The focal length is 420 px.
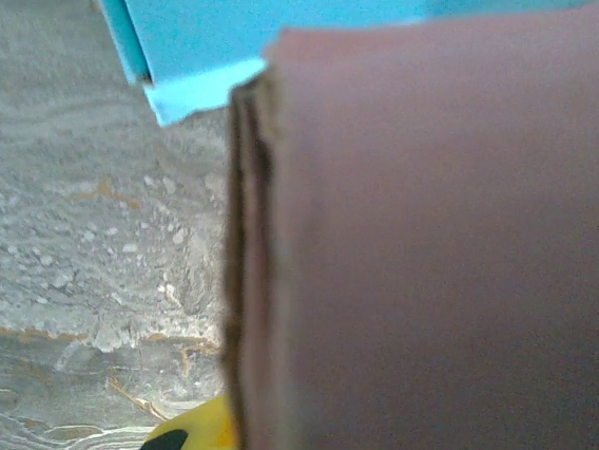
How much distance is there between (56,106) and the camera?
0.12 m

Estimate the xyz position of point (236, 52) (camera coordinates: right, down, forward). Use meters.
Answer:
(-0.015, -0.042, 0.101)

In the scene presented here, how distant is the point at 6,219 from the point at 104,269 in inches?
1.22

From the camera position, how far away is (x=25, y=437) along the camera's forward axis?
0.461 feet

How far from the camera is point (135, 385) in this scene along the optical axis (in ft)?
0.48

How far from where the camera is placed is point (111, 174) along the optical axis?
0.426 ft

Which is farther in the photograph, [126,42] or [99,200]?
[99,200]

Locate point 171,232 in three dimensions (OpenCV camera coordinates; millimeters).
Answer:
(-42, 3, 138)

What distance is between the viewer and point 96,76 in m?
0.12

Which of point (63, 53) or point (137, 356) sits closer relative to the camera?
point (63, 53)

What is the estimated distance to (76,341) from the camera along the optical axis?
0.14 metres

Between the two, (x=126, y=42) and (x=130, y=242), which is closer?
(x=126, y=42)

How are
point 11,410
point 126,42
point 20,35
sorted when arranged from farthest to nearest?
point 11,410 → point 20,35 → point 126,42

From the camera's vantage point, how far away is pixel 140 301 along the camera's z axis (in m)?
0.14

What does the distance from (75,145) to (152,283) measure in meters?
0.05

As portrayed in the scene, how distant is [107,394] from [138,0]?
12.4 centimetres

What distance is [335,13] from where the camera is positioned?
105mm

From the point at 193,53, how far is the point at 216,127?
3.7cm

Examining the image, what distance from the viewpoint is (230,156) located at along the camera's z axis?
13.7 cm

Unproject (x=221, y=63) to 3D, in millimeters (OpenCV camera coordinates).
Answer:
(-19, -39, 101)

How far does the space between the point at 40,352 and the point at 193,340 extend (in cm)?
4.8

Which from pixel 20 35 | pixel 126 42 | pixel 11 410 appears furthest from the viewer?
pixel 11 410
